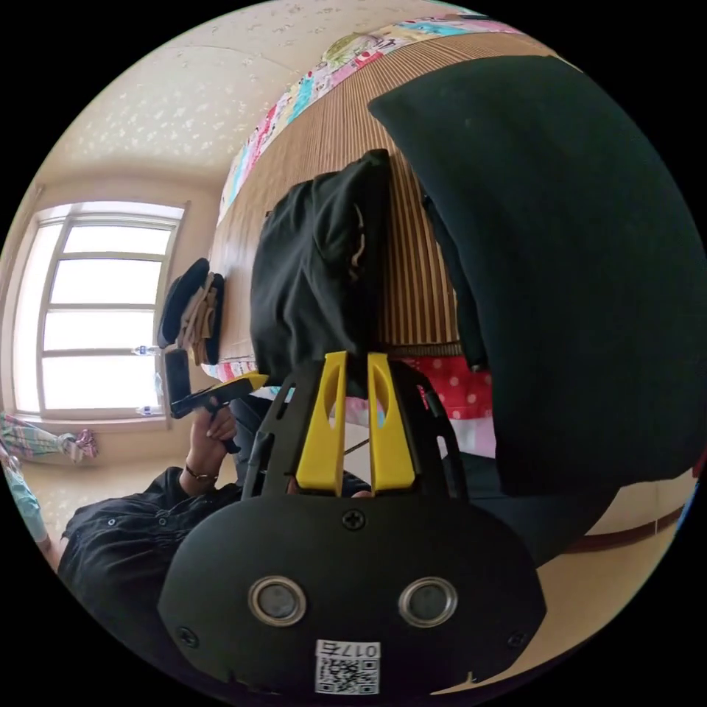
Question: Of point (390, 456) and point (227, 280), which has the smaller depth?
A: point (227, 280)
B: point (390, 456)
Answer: B: point (390, 456)

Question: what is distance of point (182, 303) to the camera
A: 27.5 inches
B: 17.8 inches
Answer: A: 27.5 inches

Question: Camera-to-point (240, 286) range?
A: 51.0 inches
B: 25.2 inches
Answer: B: 25.2 inches

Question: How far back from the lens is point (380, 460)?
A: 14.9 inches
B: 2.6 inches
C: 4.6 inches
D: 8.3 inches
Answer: B: 2.6 inches

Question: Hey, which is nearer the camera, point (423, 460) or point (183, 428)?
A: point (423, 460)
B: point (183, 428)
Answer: A: point (423, 460)

